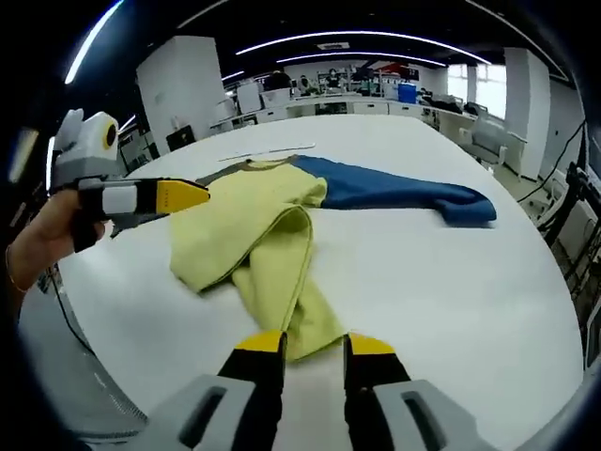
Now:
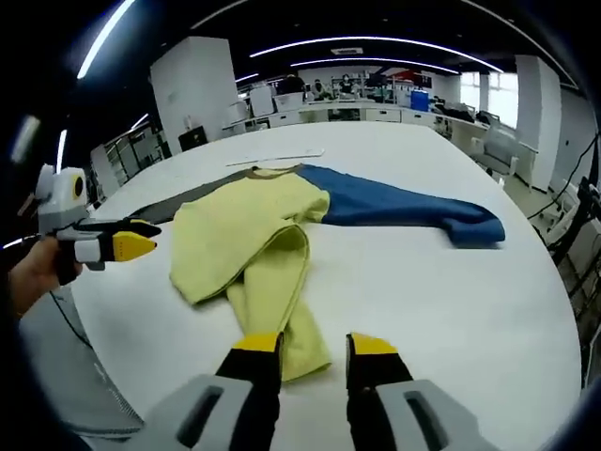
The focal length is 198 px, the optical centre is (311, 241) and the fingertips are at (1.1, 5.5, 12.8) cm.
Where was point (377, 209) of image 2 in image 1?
[373, 192]
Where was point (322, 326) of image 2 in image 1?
[332, 303]
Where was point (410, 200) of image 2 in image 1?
[403, 184]
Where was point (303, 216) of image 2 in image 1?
[303, 201]
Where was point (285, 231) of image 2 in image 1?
[289, 213]
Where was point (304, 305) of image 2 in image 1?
[312, 283]
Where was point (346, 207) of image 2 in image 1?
[342, 191]
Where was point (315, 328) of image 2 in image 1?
[325, 305]
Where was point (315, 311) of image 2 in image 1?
[322, 289]
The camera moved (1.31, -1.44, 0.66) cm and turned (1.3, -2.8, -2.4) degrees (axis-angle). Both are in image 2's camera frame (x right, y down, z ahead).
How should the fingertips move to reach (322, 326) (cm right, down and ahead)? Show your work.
Same point in image 1: (332, 303)
Lens distortion: too large to triangulate
Estimated depth ≈ 15.5 cm
Right of the camera ≈ 0.9 cm
Down from the camera ≈ 7.1 cm
From the fingertips = (right, down, depth) - fingertips = (0.9, 7.1, 15.5) - (1.1, 5.5, 12.8) = (-0.2, 1.6, 2.7) cm
Between the fingers? no
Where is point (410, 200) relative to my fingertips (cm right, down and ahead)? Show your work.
Same point in image 1: (403, 184)
Lens distortion: too large to triangulate
Estimated depth ≈ 25.1 cm
Right of the camera ≈ 14.0 cm
Down from the camera ≈ -5.8 cm
From the fingertips = (right, down, depth) - fingertips = (14.0, -5.8, 25.1) - (1.1, 5.5, 12.8) = (12.9, -11.3, 12.3) cm
Between the fingers? no
